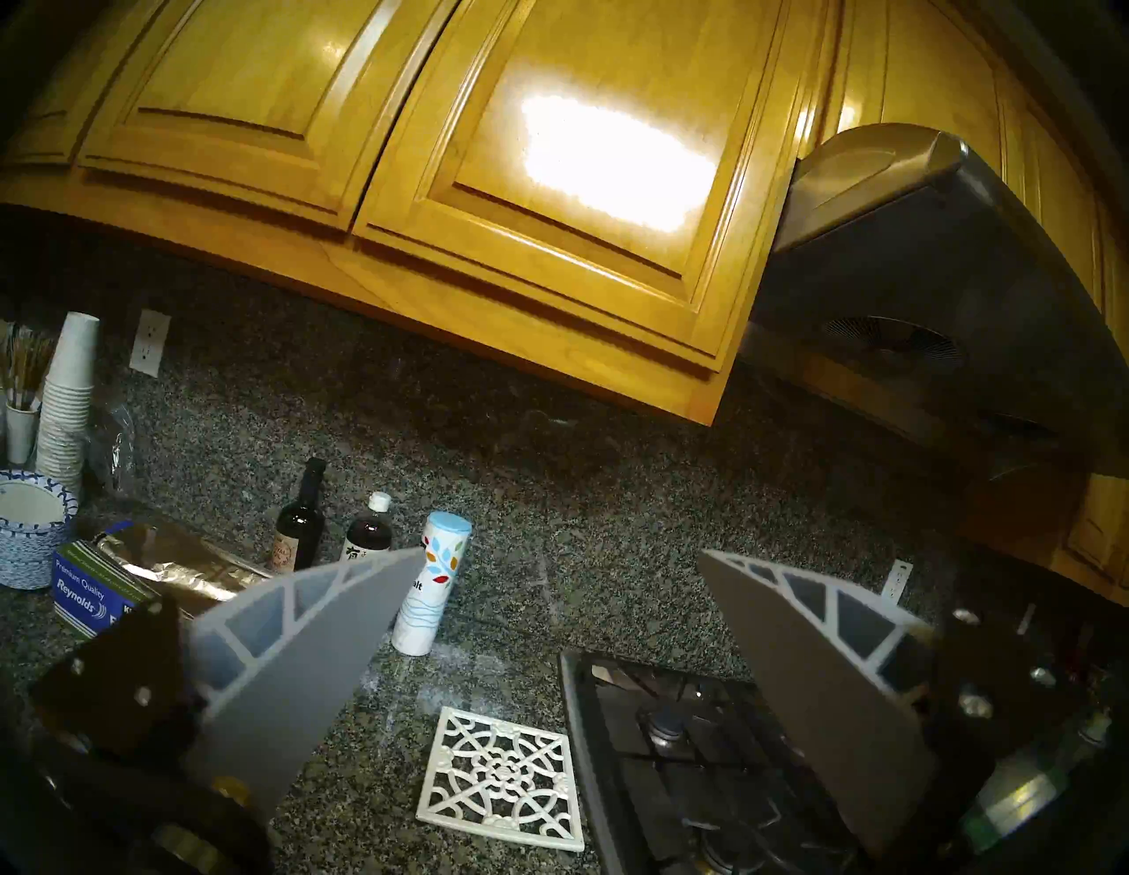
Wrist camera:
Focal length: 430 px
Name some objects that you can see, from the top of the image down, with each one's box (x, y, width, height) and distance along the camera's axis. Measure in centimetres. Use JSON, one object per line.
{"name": "wooden cabinet", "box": [355, 0, 474, 371], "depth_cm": 42.0}
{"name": "white electrical outlet", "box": [130, 309, 40, 69], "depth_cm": 62.6}
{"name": "dark glass bottle", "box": [270, 458, 55, 114], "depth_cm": 63.0}
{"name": "bottle with white cap", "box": [340, 491, 53, 69], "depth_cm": 63.0}
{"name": "stack of paper cups", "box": [392, 512, 80, 144], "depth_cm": 60.3}
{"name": "white electrical outlet", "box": [881, 560, 32, 44], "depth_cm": 90.7}
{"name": "black gas stove", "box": [560, 650, 310, 225], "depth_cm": 50.5}
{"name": "white square trivet", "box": [416, 707, 168, 144], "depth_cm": 42.7}

